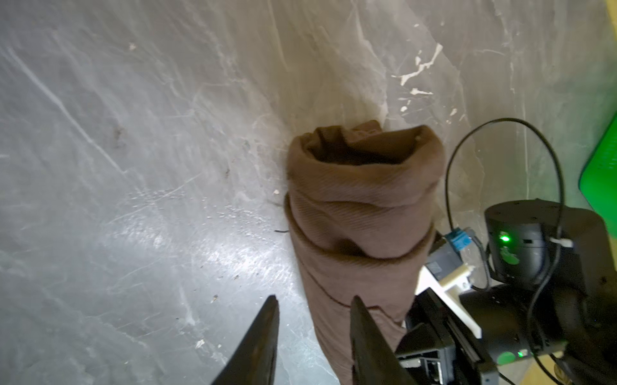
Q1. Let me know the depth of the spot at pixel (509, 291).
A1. Roughly 0.211 m

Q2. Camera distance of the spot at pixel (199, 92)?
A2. Roughly 0.162 m

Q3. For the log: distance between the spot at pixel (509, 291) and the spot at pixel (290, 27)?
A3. Roughly 0.304 m

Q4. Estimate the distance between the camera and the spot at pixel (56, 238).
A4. Roughly 0.156 m

